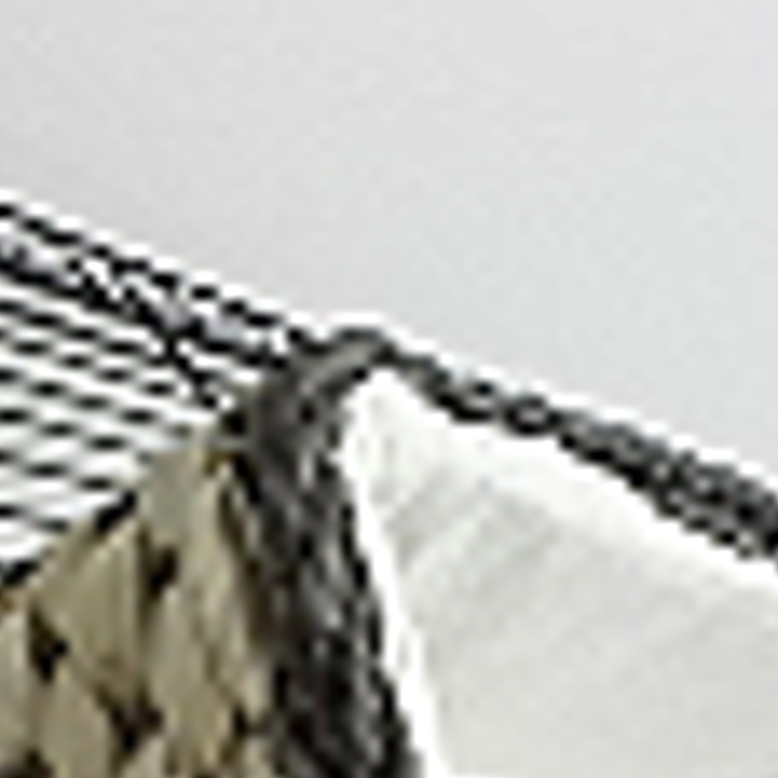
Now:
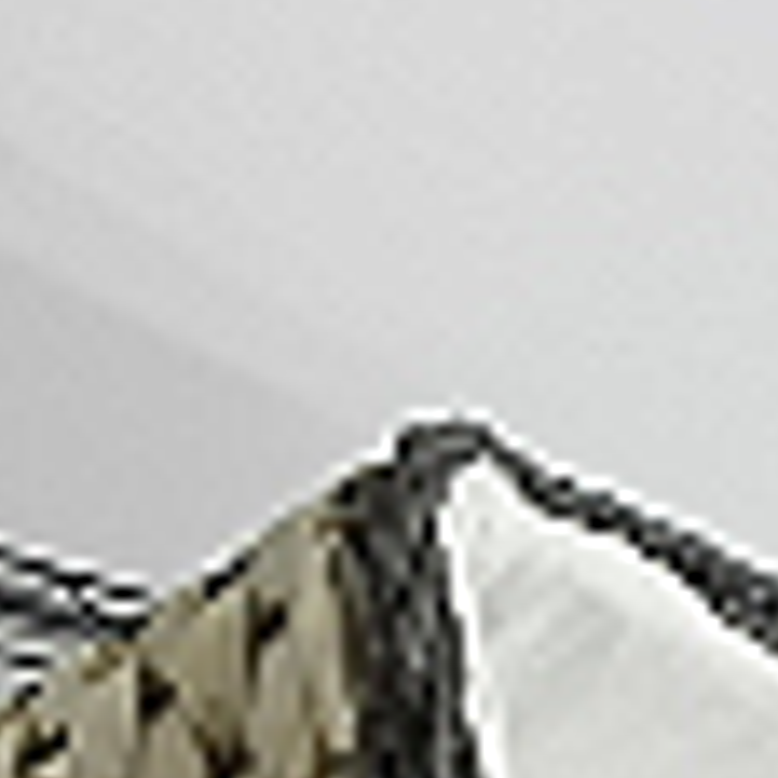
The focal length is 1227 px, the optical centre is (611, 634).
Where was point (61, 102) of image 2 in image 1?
out of view
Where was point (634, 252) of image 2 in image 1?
out of view
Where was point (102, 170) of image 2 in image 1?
out of view
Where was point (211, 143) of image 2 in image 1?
out of view
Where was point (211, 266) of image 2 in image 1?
out of view
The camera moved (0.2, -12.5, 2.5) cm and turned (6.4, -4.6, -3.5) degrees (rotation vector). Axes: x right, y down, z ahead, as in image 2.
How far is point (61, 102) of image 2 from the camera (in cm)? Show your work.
Same point in image 1: out of view, so can't triangulate
Depth by eye ≈ 46.7 cm
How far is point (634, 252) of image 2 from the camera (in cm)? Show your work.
Same point in image 1: out of view, so can't triangulate
Depth by eye ≈ 64.7 cm
